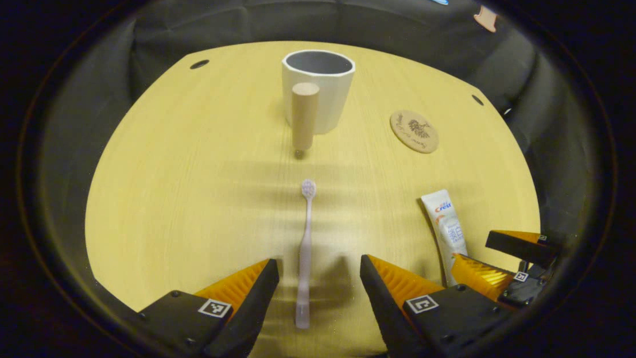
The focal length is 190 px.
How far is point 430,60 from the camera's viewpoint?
0.46 metres

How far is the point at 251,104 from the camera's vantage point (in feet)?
0.78

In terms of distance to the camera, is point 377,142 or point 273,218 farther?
point 377,142

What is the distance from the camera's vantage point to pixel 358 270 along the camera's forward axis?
0.15 m

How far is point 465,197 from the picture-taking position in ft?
0.69

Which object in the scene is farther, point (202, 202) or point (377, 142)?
point (377, 142)

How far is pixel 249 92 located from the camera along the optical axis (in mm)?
255

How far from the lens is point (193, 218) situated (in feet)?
0.51

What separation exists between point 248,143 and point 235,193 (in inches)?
2.84

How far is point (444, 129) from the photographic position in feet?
0.89

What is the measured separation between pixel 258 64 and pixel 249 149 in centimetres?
27.3

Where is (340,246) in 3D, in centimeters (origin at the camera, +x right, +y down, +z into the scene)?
(2.2, 7.3, 16.3)

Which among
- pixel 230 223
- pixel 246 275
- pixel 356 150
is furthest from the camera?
pixel 356 150

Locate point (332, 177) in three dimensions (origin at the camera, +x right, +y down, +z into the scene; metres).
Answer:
(0.015, -0.002, 0.197)

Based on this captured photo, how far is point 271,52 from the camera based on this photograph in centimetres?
35.1

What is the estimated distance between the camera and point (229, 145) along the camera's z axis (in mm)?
201

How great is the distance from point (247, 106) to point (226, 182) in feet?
0.46

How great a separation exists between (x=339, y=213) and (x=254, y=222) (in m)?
0.08

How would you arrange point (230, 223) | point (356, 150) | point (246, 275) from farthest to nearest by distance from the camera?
point (356, 150) → point (230, 223) → point (246, 275)

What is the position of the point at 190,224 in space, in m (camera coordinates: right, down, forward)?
(-0.133, 0.056, 0.151)

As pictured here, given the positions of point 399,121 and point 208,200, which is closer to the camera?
point 208,200

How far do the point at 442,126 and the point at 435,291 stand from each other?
324 millimetres

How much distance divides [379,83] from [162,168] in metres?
0.41
